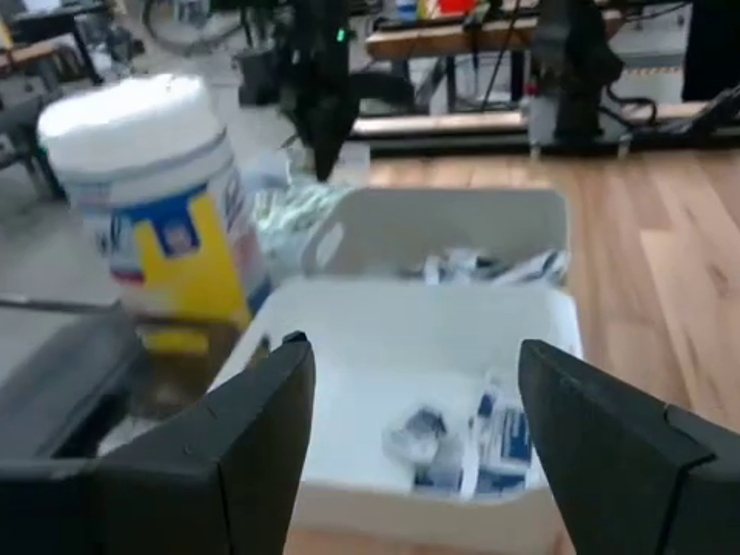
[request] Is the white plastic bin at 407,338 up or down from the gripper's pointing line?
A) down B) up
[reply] A) down
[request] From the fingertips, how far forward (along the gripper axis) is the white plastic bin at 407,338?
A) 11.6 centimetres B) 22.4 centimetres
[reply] B) 22.4 centimetres
